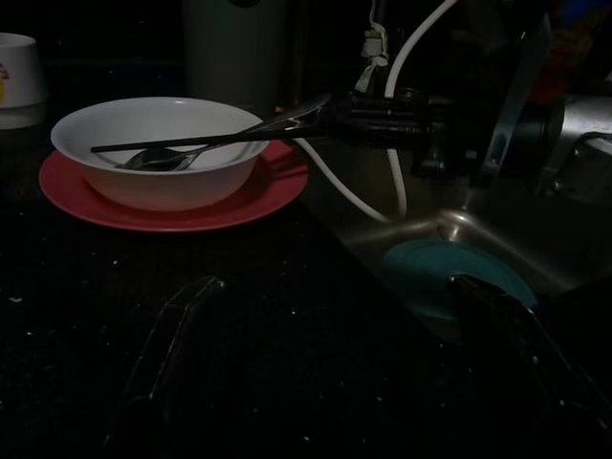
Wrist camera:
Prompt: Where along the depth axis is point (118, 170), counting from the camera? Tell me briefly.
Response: About 23.9 cm from the camera.

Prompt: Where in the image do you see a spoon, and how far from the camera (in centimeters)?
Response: (157, 157), 29.6 cm

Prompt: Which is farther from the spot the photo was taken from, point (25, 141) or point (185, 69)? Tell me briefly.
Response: Point (185, 69), it's more distant.

